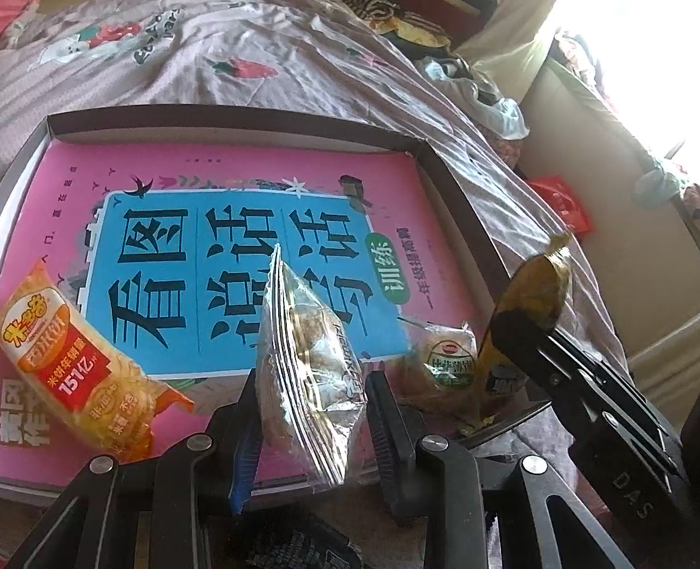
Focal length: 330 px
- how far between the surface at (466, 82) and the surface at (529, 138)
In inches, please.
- Just about 20.8 inches.
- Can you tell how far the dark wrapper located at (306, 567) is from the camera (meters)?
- Estimated at 0.080 meters.
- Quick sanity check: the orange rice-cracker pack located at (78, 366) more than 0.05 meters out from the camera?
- Yes.
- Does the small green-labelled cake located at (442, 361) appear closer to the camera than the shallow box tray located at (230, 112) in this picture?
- Yes.
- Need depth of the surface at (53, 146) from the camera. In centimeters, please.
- Roughly 14.5 centimeters.
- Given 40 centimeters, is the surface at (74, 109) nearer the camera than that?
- Yes.
